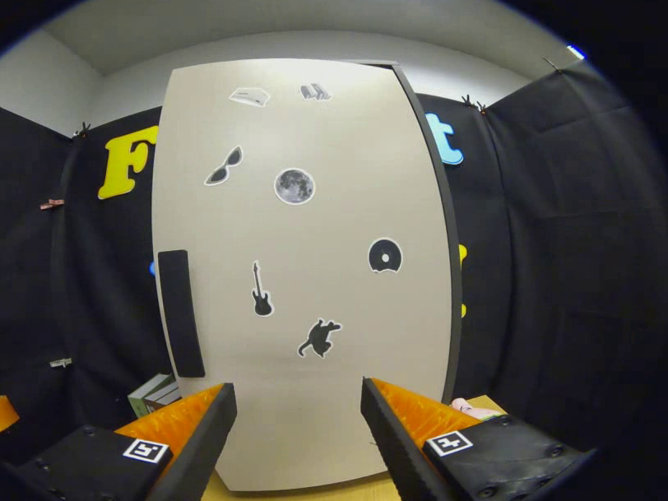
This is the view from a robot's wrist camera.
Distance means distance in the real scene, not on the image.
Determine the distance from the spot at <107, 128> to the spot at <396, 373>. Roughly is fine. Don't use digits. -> one hundred twenty-seven centimetres
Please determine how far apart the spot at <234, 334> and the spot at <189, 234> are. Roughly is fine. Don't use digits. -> thirteen centimetres
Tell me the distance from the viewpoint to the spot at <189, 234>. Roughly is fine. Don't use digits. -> twenty-five centimetres
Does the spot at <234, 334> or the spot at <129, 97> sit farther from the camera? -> the spot at <129, 97>
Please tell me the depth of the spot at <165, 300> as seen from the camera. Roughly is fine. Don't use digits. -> twenty-three centimetres
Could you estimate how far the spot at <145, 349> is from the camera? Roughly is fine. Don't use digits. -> fifty-nine centimetres
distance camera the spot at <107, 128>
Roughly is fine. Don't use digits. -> sixty-six centimetres
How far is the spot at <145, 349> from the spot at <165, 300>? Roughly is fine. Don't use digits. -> fifty-nine centimetres
